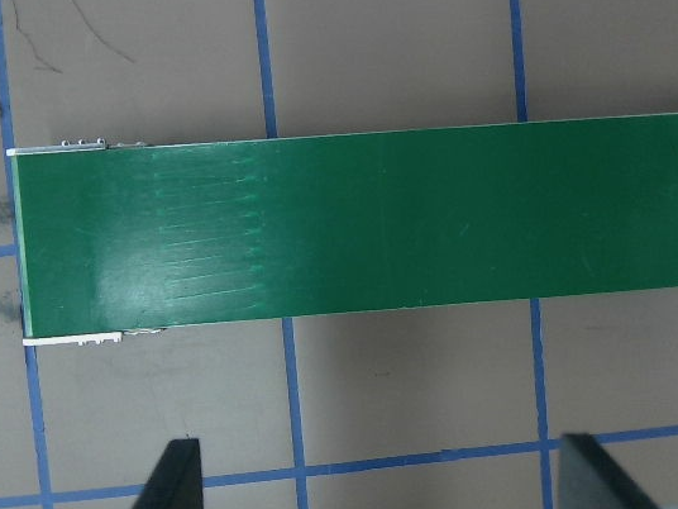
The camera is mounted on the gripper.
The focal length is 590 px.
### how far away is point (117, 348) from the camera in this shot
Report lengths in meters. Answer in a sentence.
The z-distance from the camera to point (117, 348) is 0.552 meters.

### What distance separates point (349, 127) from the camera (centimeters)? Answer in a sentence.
Point (349, 127) has a depth from the camera of 55.1 centimeters.

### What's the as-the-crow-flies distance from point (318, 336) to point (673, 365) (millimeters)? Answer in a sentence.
The direct distance between point (318, 336) and point (673, 365) works out to 354 millimeters.

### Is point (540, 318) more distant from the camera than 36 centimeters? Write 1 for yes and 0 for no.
1

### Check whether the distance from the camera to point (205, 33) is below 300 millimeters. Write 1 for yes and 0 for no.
0

